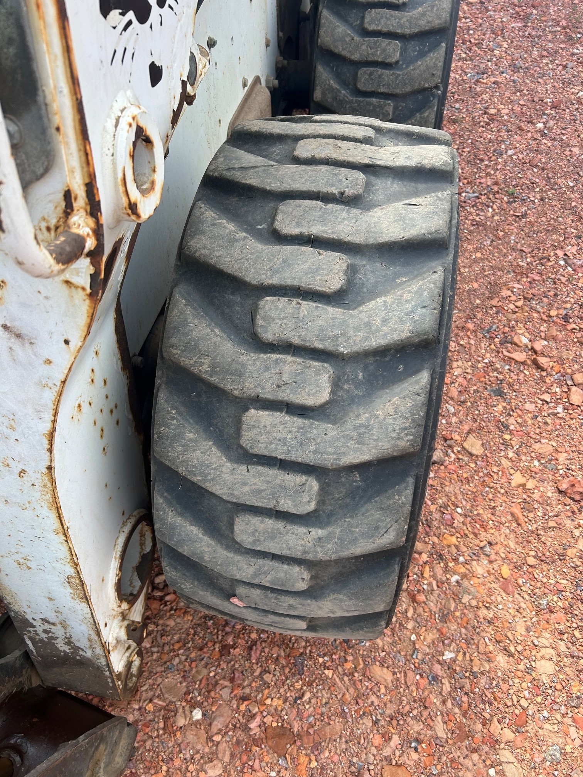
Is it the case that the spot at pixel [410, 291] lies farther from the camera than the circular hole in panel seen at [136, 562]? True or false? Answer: False
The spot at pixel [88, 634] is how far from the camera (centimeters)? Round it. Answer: 99 centimetres
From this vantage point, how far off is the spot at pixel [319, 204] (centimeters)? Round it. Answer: 95 centimetres
